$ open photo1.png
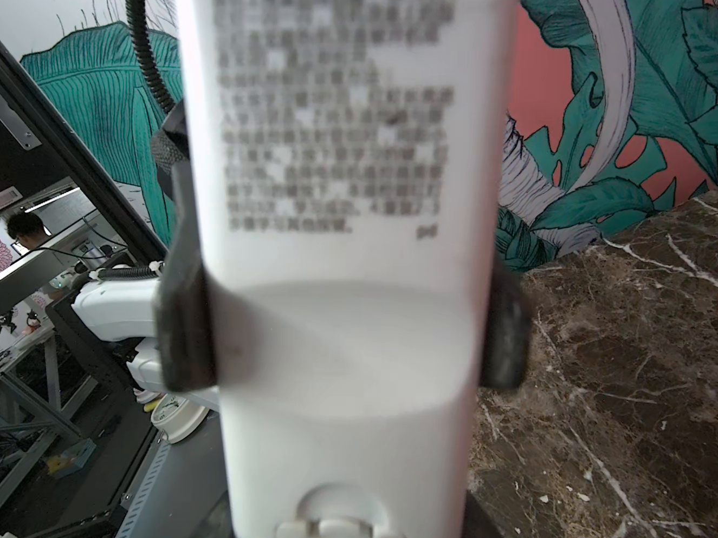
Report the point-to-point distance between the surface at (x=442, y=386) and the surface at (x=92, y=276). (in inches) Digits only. 15.2
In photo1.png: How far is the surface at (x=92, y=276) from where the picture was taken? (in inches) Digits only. 13.3
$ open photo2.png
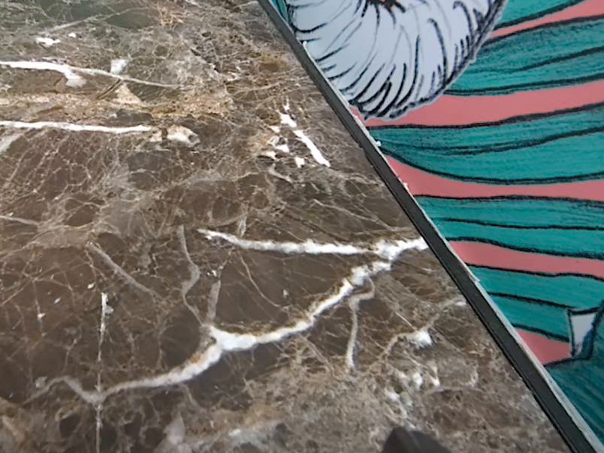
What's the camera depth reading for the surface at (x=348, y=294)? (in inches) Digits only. 9.6
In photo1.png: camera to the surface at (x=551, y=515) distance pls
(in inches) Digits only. 12.3
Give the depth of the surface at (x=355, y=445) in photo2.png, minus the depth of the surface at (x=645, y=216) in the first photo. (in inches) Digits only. -16.4
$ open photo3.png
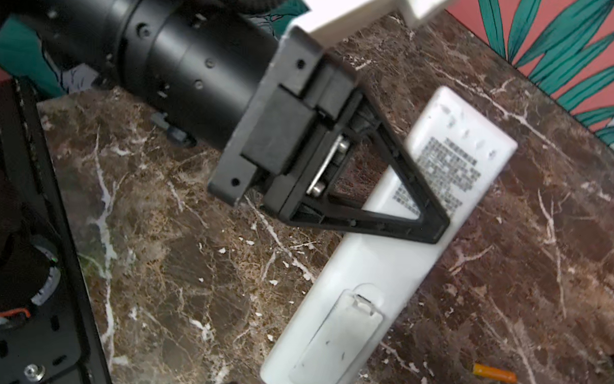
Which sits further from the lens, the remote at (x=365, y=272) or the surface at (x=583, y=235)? surface at (x=583, y=235)
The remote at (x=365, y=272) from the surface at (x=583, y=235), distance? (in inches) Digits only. 15.9
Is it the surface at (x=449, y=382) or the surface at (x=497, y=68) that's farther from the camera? surface at (x=497, y=68)
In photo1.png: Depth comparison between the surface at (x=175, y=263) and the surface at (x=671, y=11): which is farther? surface at (x=671, y=11)
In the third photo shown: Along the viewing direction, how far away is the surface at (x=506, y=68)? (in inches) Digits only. 23.2
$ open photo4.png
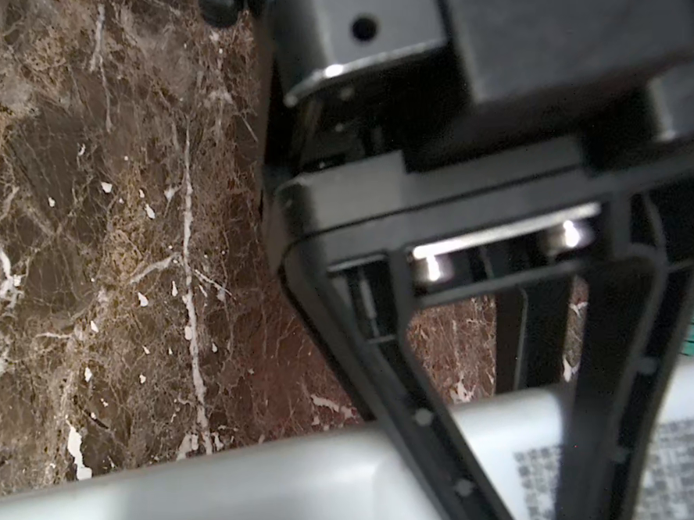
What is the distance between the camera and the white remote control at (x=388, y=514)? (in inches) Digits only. 4.1
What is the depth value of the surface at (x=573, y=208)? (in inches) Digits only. 3.6
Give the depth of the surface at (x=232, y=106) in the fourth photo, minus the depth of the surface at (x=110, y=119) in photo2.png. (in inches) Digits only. 5.9
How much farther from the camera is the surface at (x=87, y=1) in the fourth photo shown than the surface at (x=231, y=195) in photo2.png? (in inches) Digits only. 3.0
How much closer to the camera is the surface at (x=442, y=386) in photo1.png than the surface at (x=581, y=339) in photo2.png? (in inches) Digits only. 10.4
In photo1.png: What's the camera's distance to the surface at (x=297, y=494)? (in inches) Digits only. 2.5
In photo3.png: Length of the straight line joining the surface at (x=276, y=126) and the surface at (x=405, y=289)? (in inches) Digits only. 4.3
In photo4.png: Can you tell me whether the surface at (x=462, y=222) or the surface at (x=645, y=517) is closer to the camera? surface at (x=462, y=222)
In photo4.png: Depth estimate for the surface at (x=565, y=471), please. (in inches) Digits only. 4.3
